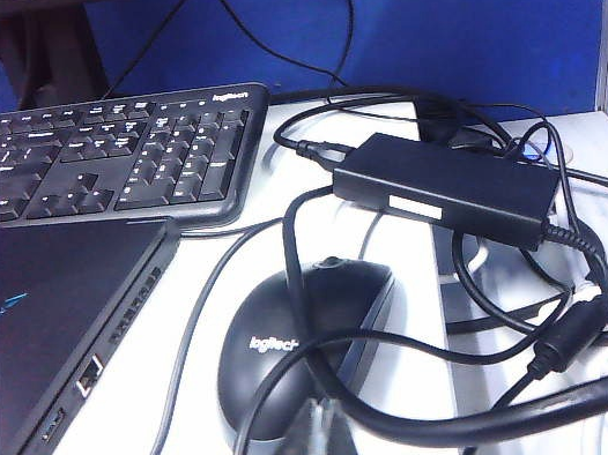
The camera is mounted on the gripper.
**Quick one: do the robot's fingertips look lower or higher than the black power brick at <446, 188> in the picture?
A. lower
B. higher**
A

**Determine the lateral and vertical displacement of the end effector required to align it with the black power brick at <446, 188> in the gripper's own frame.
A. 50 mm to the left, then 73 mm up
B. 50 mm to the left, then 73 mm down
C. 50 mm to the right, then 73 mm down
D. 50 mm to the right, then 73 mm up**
C

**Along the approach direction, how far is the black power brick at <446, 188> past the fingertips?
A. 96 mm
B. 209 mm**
B

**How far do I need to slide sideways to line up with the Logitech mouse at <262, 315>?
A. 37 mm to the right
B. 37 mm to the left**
B

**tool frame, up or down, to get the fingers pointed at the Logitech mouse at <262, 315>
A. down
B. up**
A

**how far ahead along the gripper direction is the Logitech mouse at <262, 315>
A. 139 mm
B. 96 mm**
B

